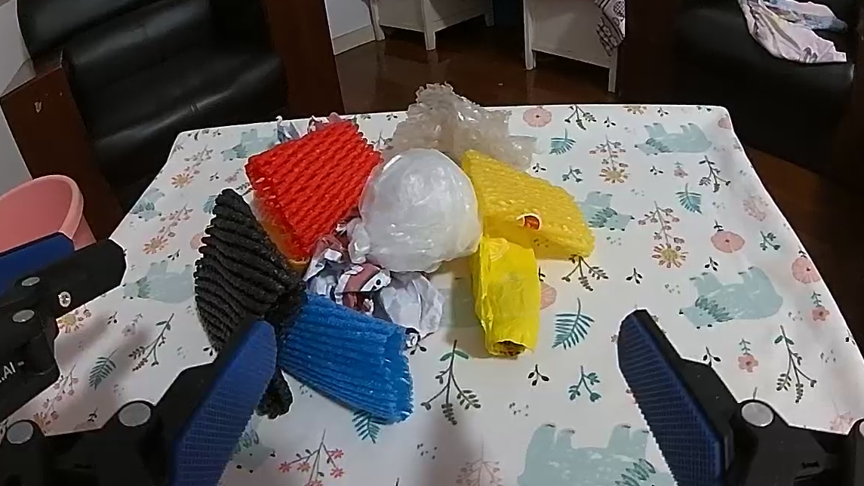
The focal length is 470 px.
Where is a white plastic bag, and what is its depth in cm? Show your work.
Pixel: (416, 204)
Edges: (415, 149), (415, 270)
Apparent span = 270 − 149 = 121 px
Physical span ≈ 5.8 cm
Distance from the camera = focal length × physical span / apparent span = 470 × 5.8 / 121 = 22.5 cm
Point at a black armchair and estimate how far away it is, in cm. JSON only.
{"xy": [836, 118], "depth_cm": 87.4}
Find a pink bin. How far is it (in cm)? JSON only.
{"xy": [48, 204], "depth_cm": 34.1}
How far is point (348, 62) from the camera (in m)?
2.035
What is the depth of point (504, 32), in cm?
214.4
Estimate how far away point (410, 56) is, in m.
1.996
